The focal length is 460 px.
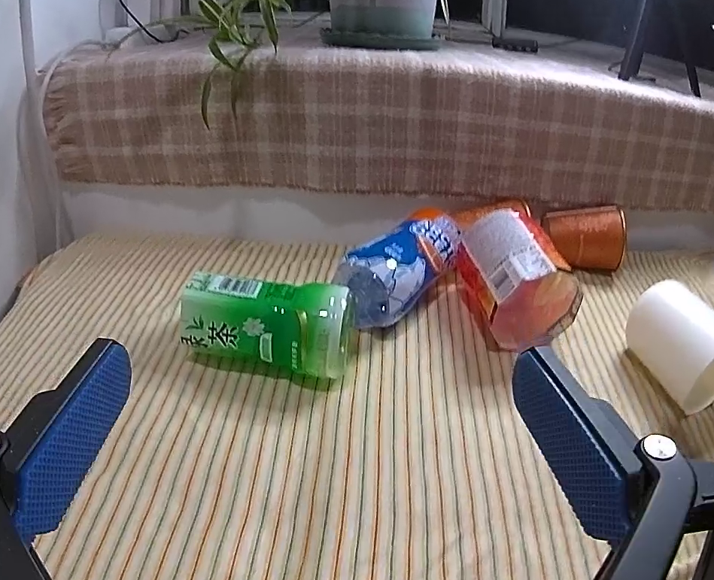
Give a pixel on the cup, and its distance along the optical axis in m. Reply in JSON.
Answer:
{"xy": [685, 346], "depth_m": 0.282}

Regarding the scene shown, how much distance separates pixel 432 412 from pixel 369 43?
37.1cm

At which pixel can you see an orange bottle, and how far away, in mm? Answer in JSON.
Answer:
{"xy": [514, 276], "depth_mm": 328}

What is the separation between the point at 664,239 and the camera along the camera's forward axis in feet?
1.64

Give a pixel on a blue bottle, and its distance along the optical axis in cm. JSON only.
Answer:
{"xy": [395, 269], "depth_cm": 34.7}

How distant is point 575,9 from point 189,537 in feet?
4.46

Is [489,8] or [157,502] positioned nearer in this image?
[157,502]

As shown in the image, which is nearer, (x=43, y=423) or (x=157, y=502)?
(x=43, y=423)

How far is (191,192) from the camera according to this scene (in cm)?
46.0

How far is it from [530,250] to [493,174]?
0.446 feet

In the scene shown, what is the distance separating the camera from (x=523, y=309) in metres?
0.33

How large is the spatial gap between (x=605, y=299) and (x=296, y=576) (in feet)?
1.25

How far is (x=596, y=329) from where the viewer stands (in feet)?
1.28

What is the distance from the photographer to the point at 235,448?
0.27m

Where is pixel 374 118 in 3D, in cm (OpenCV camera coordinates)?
(1.8, -16.0, 41.4)

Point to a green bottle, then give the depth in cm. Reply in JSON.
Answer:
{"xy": [269, 325], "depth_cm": 30.1}

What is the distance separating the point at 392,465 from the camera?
273 millimetres

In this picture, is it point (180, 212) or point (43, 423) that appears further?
point (180, 212)

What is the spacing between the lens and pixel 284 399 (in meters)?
0.31

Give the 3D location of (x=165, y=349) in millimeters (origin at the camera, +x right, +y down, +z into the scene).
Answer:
(-146, 49, 336)

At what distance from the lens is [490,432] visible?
296 millimetres
